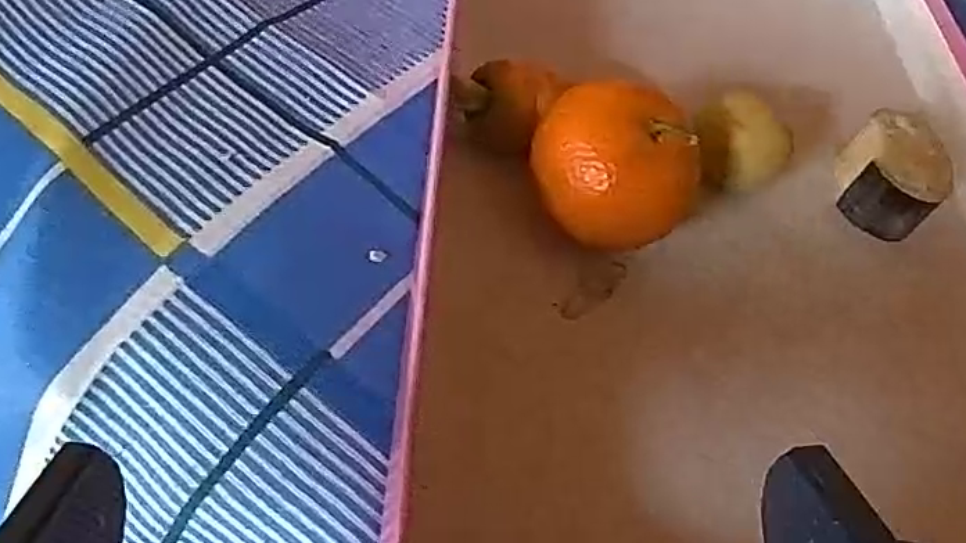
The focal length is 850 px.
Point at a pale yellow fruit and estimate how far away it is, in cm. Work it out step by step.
Position in the image: (743, 141)
Edge pixels: (711, 101), (766, 183)
Apparent size = sqrt((766 - 711)**2 + (183 - 101)**2) = 99 px
Physical size ~ 2.5 cm
Distance = focal length * physical size / apparent size = 850 * 2.5 / 99 = 21.5 cm
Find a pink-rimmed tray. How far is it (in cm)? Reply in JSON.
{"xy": [726, 423], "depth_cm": 17.6}
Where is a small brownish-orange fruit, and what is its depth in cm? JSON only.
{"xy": [514, 104], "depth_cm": 20.1}
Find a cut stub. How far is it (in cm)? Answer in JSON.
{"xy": [896, 173], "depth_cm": 21.1}
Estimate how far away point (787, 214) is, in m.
0.222
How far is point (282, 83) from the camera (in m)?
0.211
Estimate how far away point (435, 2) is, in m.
0.249
